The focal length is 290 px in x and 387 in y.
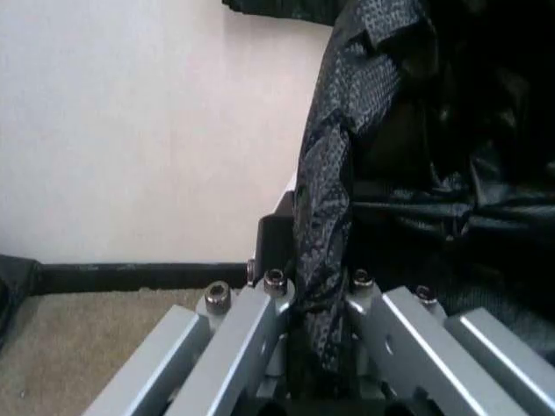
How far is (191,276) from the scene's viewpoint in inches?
22.30

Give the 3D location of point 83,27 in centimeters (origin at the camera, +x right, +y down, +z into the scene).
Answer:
(-23.8, -16.7, 34.9)

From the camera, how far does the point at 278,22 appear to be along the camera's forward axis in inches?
14.92

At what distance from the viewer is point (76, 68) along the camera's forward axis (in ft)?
1.208

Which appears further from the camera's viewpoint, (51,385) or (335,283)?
(51,385)

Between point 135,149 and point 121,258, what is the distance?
181mm

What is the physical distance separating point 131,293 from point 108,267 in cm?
5.9

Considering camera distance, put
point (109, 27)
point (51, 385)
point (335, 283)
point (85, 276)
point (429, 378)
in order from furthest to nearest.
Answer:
point (85, 276) > point (51, 385) > point (109, 27) > point (335, 283) > point (429, 378)

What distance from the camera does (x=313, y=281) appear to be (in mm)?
91

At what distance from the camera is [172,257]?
543 mm

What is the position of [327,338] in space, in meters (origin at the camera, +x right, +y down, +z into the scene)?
(0.016, 0.031, 0.089)

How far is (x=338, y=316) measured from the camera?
91 millimetres

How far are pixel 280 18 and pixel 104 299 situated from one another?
487 millimetres

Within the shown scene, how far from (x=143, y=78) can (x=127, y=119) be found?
0.055 m

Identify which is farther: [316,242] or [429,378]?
[316,242]

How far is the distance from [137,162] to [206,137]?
0.371 feet

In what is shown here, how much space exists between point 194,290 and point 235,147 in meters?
0.255

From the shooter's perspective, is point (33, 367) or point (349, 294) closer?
point (349, 294)

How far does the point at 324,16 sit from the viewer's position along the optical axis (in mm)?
365

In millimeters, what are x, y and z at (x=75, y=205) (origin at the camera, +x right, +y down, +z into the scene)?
(-329, -3, 460)

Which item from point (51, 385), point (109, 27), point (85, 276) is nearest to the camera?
point (109, 27)

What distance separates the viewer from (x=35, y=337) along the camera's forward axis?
1.563 feet

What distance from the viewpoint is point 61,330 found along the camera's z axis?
490 mm
